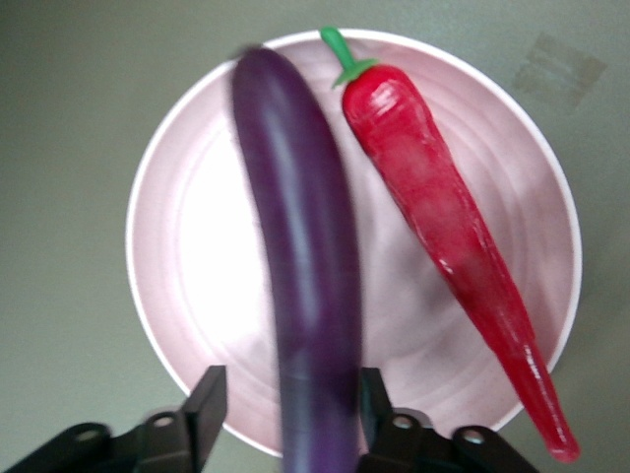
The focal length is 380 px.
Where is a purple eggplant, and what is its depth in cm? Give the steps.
Position in the image: (293, 165)
Opposite edges: (269, 264), (357, 252)
Size in pixels = sqrt((357 - 269)**2 + (264 - 252)**2) = 89 px
Real size ~ 3.5 cm
Distance from the camera = focal length * real size / size in pixels = 380 * 3.5 / 89 = 14.9 cm
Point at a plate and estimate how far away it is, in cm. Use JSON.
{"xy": [195, 251], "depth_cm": 19.7}
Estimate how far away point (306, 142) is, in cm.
14.1
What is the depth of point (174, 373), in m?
0.192
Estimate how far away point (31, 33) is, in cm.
20.1
